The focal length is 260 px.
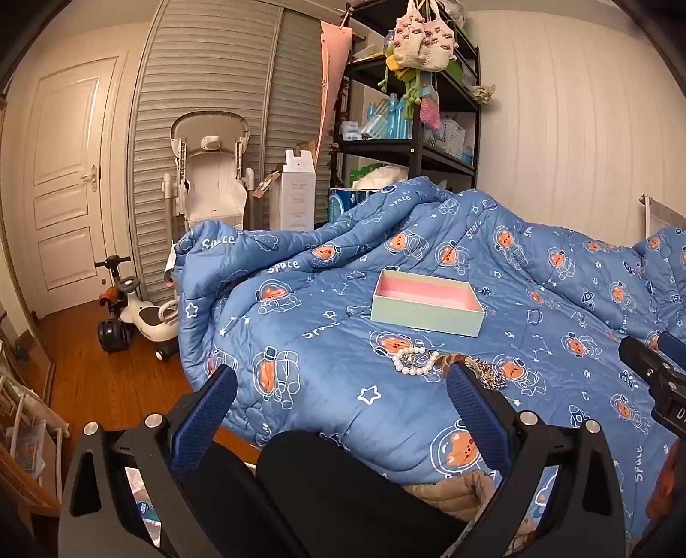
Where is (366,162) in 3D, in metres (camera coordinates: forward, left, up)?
(2.053, -0.203, 1.076)

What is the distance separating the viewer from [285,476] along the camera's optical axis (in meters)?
0.228

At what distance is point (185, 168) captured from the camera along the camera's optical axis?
114.9 centimetres

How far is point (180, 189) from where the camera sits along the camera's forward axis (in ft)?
3.732

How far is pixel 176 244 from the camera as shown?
0.502 metres

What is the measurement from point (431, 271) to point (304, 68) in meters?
1.875

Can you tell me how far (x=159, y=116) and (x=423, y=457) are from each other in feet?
5.827

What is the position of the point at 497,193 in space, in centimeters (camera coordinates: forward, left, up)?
(137.0, -97.6, 60.2)

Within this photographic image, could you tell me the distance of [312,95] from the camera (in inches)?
63.77

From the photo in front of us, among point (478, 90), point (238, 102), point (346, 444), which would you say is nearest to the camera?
point (346, 444)

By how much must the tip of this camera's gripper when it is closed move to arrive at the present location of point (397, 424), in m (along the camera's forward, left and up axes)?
(0.120, -0.059, -0.109)

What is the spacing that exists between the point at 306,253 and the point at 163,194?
1076 mm

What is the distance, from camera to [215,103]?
117.0 cm

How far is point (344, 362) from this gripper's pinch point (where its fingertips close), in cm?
21.4

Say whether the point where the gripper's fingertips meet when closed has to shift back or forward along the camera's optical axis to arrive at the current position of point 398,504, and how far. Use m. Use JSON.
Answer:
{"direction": "forward", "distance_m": 0.054}

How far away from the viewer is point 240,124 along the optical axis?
1273 millimetres

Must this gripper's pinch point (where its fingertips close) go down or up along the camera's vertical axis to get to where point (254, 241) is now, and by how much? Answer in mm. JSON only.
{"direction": "up", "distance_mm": 133}

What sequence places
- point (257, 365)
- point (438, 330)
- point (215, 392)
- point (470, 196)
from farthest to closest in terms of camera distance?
point (470, 196) → point (438, 330) → point (257, 365) → point (215, 392)

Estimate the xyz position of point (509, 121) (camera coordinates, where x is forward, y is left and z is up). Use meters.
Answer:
(1.142, -1.039, 1.045)

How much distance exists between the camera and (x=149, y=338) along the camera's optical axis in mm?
1012

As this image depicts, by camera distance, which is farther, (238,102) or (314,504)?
(238,102)

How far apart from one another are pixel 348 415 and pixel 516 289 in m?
0.609

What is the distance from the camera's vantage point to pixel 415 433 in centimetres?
23.7

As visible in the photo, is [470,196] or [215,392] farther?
[470,196]

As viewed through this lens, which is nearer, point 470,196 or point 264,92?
point 470,196

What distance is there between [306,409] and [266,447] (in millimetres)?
75

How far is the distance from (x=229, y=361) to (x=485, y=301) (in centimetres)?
56.3
